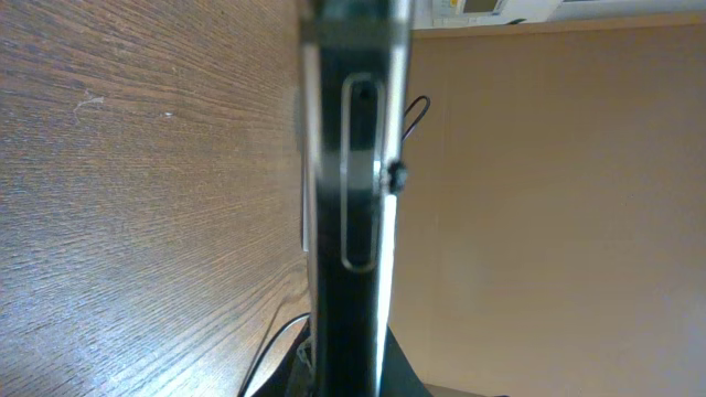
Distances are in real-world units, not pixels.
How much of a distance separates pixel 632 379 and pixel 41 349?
0.975 metres

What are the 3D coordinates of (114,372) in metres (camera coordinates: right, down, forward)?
(-0.124, 0.089, 0.183)

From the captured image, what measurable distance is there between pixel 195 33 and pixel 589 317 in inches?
34.01

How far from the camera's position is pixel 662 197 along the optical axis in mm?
706

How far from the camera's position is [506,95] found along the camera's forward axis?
75.4cm

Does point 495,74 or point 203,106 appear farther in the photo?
point 495,74

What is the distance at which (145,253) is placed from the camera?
20.0cm

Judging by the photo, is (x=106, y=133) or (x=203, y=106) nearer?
(x=106, y=133)

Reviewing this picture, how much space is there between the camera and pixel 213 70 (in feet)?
0.837

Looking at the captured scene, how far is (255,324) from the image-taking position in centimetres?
33.1

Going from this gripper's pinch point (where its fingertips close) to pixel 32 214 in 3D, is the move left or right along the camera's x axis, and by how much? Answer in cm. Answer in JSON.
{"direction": "left", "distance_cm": 12.8}

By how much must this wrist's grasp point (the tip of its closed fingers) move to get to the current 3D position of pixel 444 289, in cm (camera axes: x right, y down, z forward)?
(20.1, 16.5, 70.0)

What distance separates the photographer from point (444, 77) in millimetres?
773

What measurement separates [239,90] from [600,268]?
784mm

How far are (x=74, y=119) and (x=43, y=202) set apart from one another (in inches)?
1.52

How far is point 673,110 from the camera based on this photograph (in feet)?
2.293

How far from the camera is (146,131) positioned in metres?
0.198

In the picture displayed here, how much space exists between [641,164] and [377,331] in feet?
2.854

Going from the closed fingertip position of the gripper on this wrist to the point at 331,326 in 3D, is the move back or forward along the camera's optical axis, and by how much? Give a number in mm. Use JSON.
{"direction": "back", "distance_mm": 33}

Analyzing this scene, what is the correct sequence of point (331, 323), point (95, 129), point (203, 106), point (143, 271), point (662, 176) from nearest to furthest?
point (331, 323) → point (95, 129) → point (143, 271) → point (203, 106) → point (662, 176)

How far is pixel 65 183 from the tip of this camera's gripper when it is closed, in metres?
0.144

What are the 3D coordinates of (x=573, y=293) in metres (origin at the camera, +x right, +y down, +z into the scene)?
(0.462, 0.198, 0.748)

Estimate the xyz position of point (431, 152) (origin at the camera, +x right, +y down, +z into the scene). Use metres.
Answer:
(0.170, -0.103, 0.782)

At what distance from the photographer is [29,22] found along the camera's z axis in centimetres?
14.0

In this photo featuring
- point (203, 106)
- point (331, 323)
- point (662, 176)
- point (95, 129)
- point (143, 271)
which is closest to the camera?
point (331, 323)

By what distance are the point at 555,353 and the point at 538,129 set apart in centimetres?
48.1

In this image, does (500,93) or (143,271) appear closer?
(143,271)
